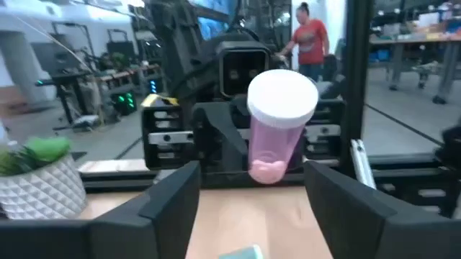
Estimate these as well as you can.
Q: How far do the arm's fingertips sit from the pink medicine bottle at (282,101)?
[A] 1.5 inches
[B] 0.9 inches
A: [A]
